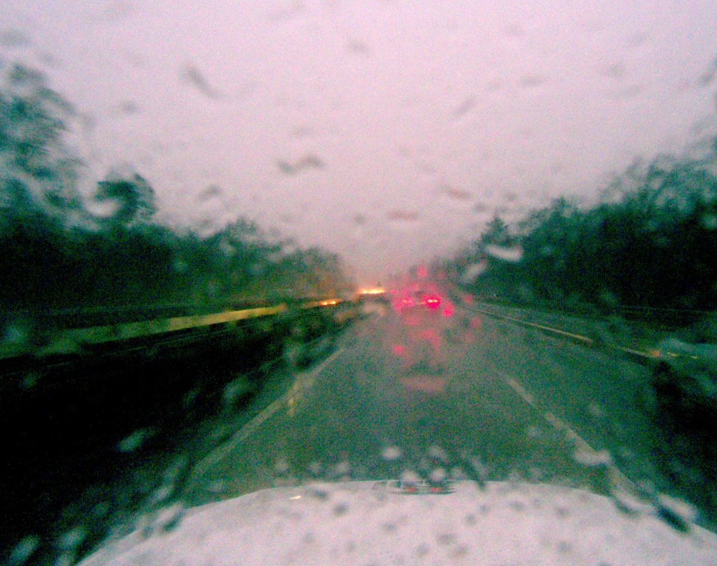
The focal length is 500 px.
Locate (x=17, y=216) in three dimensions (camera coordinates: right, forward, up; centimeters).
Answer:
(-2908, 4663, 566)

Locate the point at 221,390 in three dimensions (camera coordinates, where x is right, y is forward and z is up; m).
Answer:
(-2.00, 7.68, -1.58)

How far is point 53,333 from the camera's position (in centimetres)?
616

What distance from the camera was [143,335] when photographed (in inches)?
343

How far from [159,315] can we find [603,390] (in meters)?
6.81

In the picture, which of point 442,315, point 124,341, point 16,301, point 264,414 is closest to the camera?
point 264,414

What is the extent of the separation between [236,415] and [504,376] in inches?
181

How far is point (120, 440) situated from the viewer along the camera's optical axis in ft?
17.2

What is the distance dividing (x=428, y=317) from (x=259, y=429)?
17152mm

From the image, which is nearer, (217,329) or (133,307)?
(133,307)

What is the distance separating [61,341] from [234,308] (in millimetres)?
5523

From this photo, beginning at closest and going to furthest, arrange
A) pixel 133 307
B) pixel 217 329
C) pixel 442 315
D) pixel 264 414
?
pixel 264 414 → pixel 133 307 → pixel 217 329 → pixel 442 315

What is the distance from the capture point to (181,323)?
9446mm

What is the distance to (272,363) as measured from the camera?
34.9ft

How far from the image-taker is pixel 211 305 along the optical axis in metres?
10.1

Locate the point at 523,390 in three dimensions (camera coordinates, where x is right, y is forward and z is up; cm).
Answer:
(251, 742, -161)

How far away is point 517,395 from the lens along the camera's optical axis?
7066 millimetres

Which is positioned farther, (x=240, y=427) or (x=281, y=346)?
(x=281, y=346)

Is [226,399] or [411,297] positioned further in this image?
[411,297]

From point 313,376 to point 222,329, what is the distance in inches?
80.7

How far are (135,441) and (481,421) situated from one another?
3700mm

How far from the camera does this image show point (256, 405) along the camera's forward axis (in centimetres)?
699

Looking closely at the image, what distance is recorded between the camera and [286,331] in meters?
13.6
